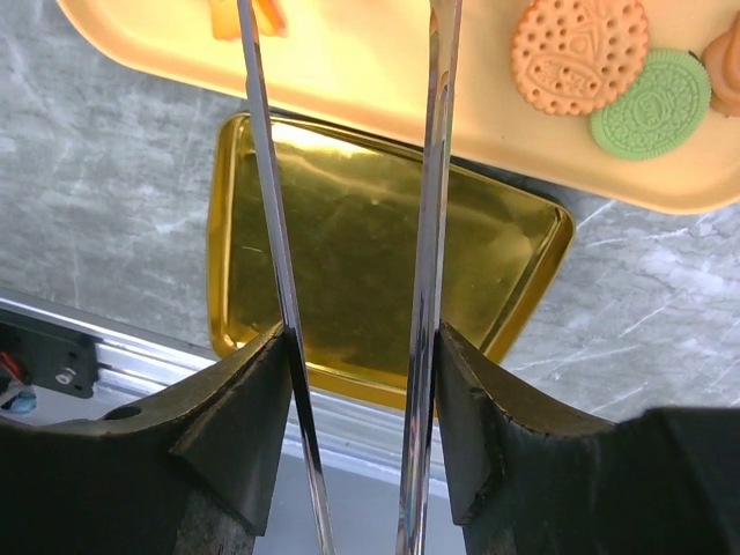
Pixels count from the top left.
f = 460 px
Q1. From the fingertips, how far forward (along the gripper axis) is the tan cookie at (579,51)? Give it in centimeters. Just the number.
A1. 9.0

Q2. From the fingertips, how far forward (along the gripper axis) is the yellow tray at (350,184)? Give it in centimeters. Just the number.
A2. 9.8

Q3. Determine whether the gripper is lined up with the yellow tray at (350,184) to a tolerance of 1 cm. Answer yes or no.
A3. no

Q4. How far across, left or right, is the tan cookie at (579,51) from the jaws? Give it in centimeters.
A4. 7.9 to the right

